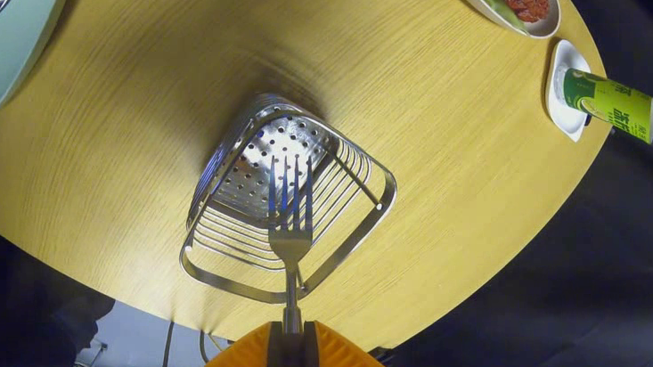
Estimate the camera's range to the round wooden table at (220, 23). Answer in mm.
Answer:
162
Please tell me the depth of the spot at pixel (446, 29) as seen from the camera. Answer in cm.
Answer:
20.5
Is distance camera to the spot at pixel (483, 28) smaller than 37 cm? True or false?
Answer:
True
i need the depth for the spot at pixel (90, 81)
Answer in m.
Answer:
0.145
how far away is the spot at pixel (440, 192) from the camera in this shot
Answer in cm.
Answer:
27.4
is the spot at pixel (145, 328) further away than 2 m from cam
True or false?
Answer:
False
